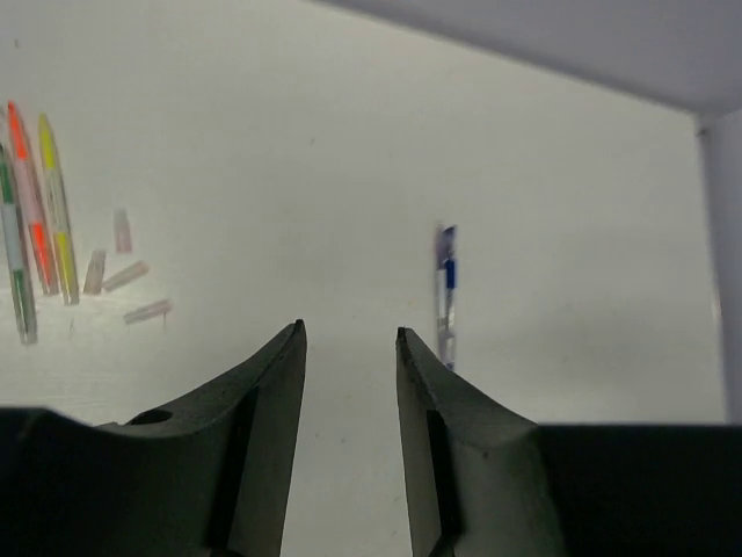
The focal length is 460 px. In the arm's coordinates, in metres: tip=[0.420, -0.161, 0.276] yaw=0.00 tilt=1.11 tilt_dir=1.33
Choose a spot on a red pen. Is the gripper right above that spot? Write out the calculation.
Red pen: pixel (29, 194)
Spot straight below the gripper: (234, 349)
Gap right in the picture: about -0.156 m
Gap up in the picture: about 0.111 m
Picture right, in the arm's axes = (cos(yaw), sin(yaw)) = (cos(0.00), sin(0.00)) = (1.000, 0.000)
Picture up, in the arm's axes = (-sin(yaw), cos(yaw)) = (0.000, 1.000)
Move = gap right * picture right + gap up * picture up = -0.156 * (1.000, 0.000) + 0.111 * (0.000, 1.000) = (-0.156, 0.111) m
Target = tip + move = (0.420, -0.161) + (-0.156, 0.111) = (0.264, -0.050) m
Length of the move = sqrt((-0.156)^2 + 0.111^2) = 0.191 m
Lined up (within 0.02 m)? 0.191 >= 0.02, so no
